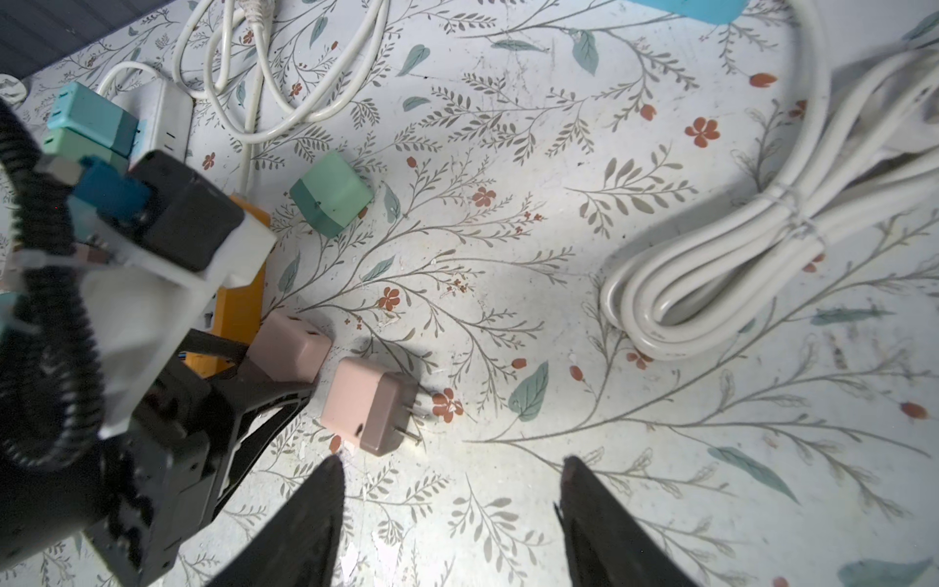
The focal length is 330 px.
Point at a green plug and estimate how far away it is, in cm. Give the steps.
Location: (330, 194)
Edges: (305, 219), (354, 171)
Apparent size = sqrt((354 - 305)**2 + (219 - 171)**2) = 69 px
Physical size ~ 4.6 cm
Depth = focal length * physical size / apparent size = 330 * 4.6 / 69 = 22.0 cm
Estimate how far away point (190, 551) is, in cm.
23.1
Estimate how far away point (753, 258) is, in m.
0.155
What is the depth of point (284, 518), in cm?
7.1
